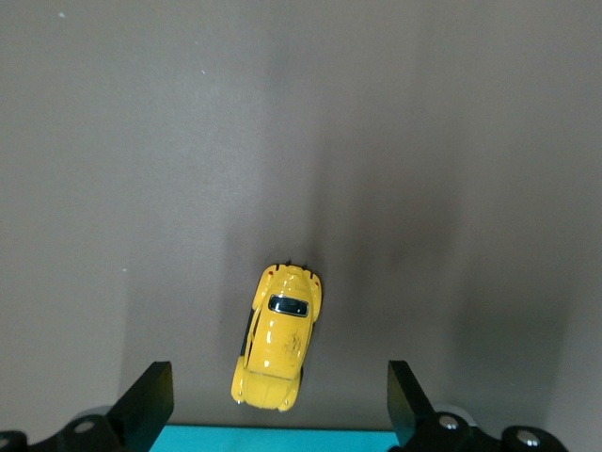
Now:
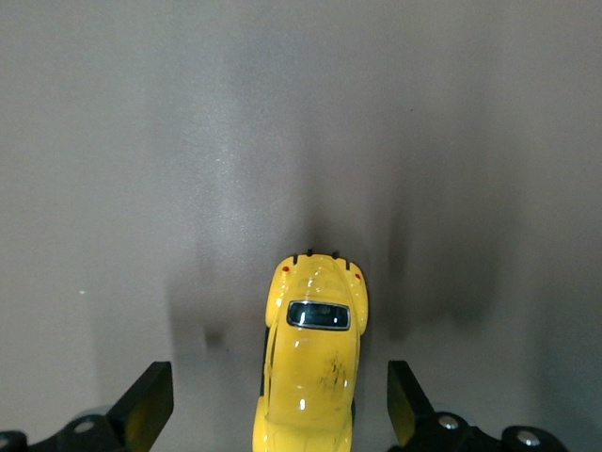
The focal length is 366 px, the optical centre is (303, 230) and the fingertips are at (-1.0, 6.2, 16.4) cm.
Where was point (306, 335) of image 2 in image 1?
[278, 317]
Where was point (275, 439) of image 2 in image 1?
[248, 383]
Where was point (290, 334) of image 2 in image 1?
[268, 315]
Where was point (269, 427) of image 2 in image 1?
[245, 375]
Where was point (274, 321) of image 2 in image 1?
[259, 306]
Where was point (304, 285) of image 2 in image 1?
[281, 285]
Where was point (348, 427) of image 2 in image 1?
[297, 382]
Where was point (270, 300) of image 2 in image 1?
[258, 292]
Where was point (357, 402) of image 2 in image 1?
[306, 368]
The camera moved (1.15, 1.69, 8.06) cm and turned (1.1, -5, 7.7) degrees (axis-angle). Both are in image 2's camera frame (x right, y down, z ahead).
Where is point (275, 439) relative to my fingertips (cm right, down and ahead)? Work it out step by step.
Same point in image 1: (248, 383)
Lens distortion: small
Corrected for the turn = (248, 383) rotated by (-1.1, 5, -7.7) degrees = (301, 394)
Shift in y = 394 - 439 = -45 px
Pixels from centre = 394 - 230 = 164 px
Depth = (focal length * move down - pixels from centre * move ahead) / shift = (366 * 1.69 - 164 * 8.06) / (-45) = (618.54 - 1321.84) / (-45) = -703.3 / (-45) = 15.6 cm
Right of the camera = (x - centre x) * depth / focal length = (275 - 303) * 15.6 / 366 = -1.2 cm
Down from the camera = (y - centre y) * depth / focal length = (439 - 230) * 15.6 / 366 = 8.9 cm
From the fingertips = (right, down, depth) - fingertips = (-1.2, 8.9, 15.6) - (-1.0, 6.2, 16.4) = (-0.2, 2.7, -0.8) cm
Between the fingers? no
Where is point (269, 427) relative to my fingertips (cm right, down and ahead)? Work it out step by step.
Same point in image 1: (245, 375)
Lens distortion: small
Corrected for the turn = (245, 375) rotated by (-1.1, 5, -7.7) degrees = (297, 386)
Shift in y = 386 - 427 = -41 px
Pixels from centre = 386 - 230 = 156 px
Depth = (focal length * move down - pixels from centre * move ahead) / shift = (366 * 1.69 - 156 * 8.06) / (-41) = (618.54 - 1257.36) / (-41) = -638.82 / (-41) = 15.6 cm
Right of the camera = (x - centre x) * depth / focal length = (269 - 303) * 15.6 / 366 = -1.4 cm
Down from the camera = (y - centre y) * depth / focal length = (427 - 230) * 15.6 / 366 = 8.4 cm
From the fingertips = (right, down, depth) - fingertips = (-1.4, 8.4, 15.6) - (-1.0, 6.2, 16.4) = (-0.4, 2.2, -0.8) cm
Between the fingers? no
